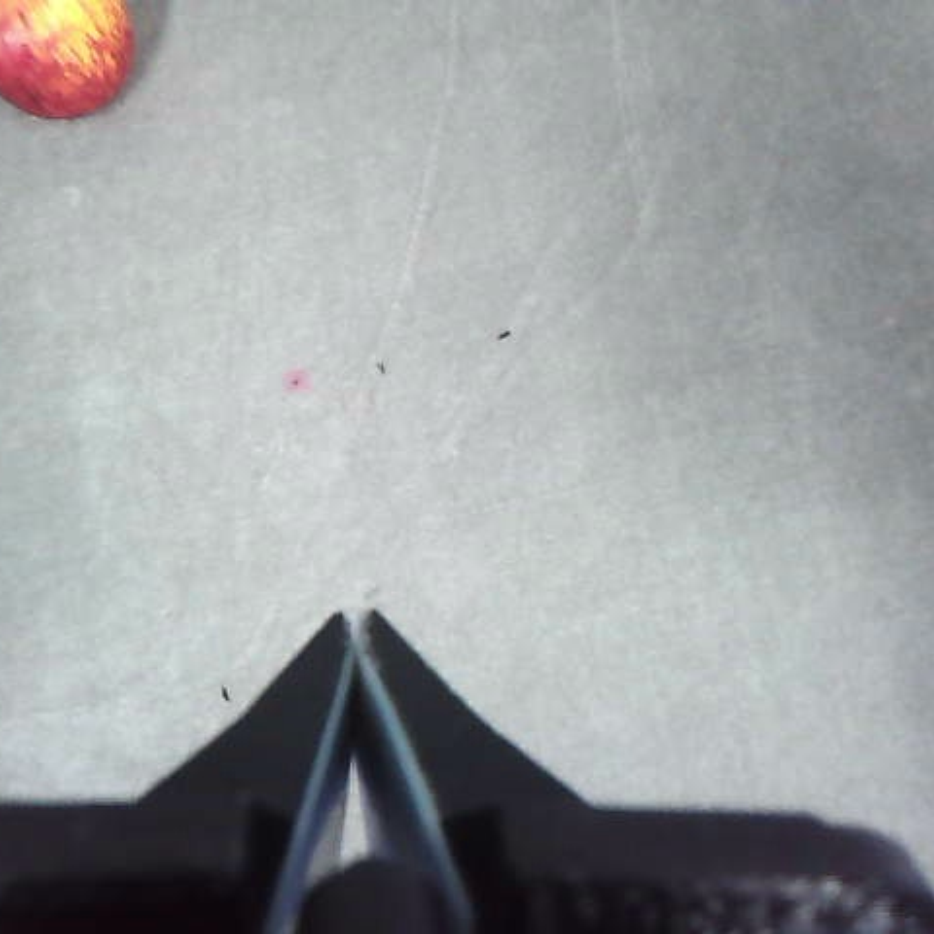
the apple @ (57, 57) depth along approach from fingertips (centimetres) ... 28
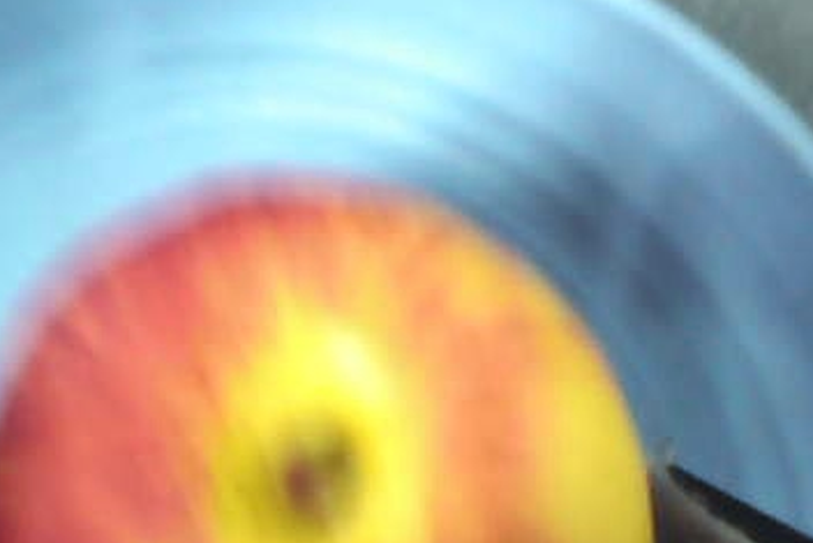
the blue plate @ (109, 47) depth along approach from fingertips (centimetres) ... 5
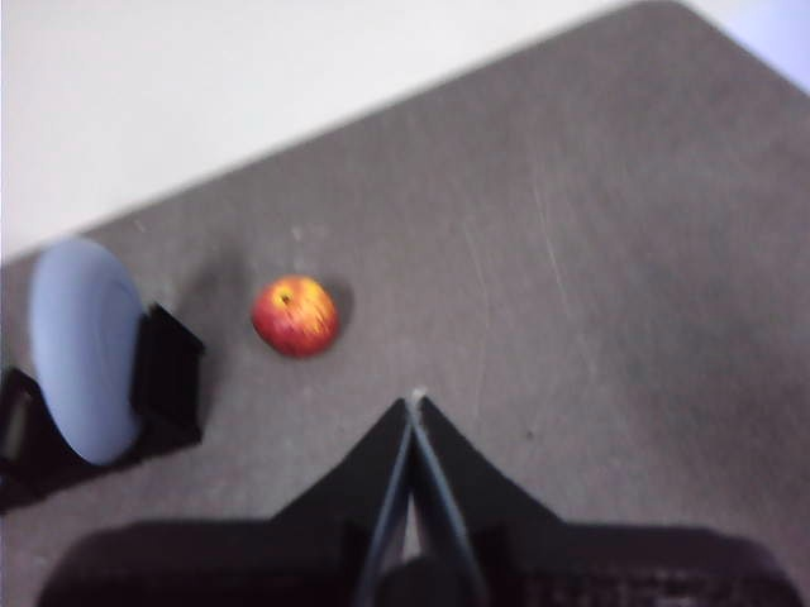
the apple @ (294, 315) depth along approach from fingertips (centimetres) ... 34
